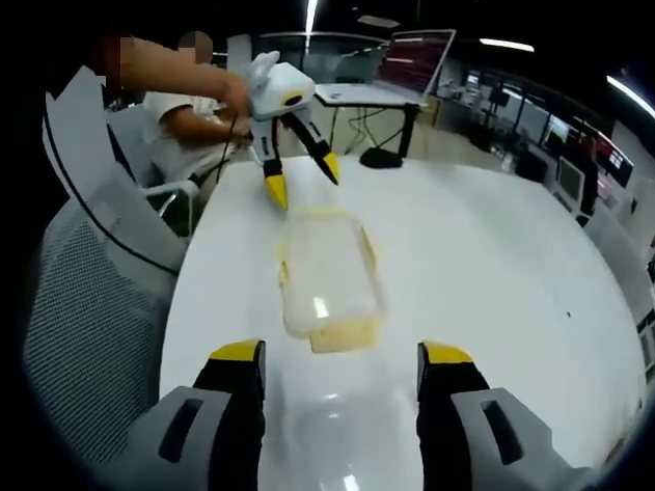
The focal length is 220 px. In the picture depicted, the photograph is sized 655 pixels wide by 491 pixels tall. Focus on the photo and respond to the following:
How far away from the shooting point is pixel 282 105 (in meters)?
0.216

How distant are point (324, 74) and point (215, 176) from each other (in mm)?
4917

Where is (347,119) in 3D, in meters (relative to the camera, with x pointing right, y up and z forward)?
(0.077, 0.524, 0.808)

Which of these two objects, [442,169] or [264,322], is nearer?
[264,322]

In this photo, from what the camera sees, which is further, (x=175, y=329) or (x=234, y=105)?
(x=234, y=105)

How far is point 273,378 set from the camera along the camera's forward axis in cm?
16.5

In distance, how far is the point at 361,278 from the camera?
24.6 cm

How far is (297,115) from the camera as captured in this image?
25.9 centimetres

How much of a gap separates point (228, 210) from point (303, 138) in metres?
0.165

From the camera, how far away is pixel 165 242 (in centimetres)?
23.5

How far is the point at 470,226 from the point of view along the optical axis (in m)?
0.324

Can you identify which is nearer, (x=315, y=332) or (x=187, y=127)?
(x=315, y=332)

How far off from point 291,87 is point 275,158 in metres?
0.095

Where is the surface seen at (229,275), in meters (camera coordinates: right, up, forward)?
(-0.116, -0.036, 0.242)

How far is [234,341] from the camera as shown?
188mm

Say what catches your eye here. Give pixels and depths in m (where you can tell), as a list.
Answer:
- container (324, 280): 0.242 m
- mesh chair (90, 296)

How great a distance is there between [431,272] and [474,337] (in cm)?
10.1

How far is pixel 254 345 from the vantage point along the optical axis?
0.333 feet
